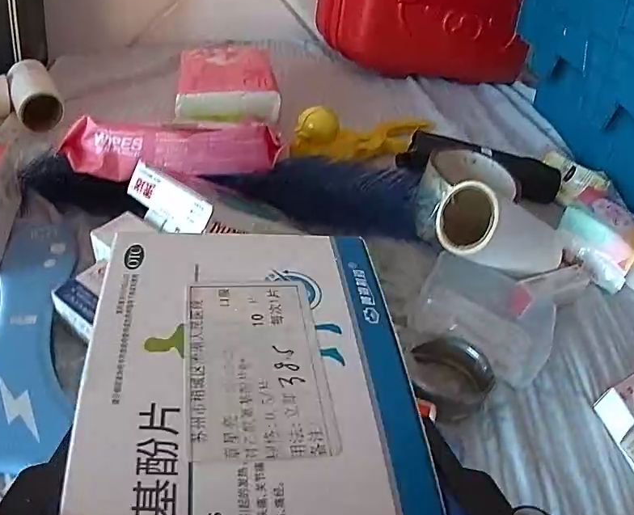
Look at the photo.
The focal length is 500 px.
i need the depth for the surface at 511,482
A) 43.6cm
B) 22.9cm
B
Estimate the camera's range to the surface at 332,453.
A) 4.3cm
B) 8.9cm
B
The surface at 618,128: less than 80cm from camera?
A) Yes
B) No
A
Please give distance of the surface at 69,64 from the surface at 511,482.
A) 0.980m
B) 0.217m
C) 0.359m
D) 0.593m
D
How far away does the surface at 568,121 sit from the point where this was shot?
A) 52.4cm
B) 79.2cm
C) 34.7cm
A
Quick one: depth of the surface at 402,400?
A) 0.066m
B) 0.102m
B
